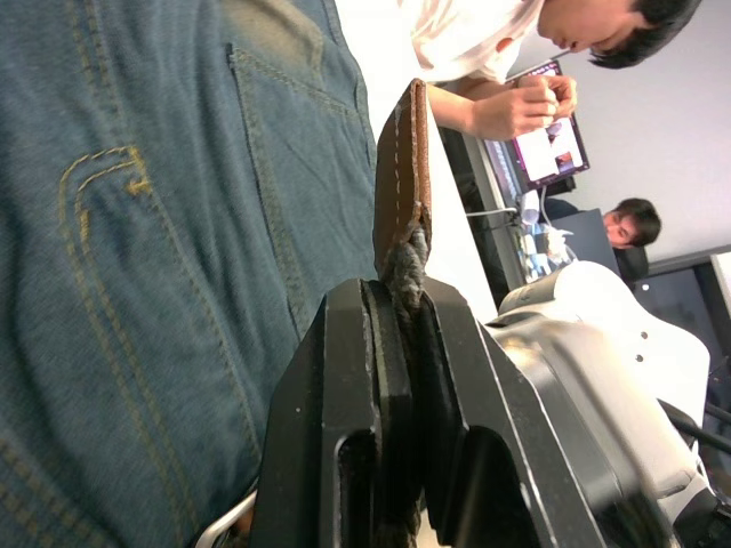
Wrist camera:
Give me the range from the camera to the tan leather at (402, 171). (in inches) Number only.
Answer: 3.4
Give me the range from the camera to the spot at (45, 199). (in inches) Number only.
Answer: 5.6
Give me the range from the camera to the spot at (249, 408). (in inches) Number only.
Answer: 7.1
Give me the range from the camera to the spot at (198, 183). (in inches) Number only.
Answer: 7.8
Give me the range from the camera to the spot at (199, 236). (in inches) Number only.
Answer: 7.4
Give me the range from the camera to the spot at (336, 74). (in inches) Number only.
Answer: 14.4
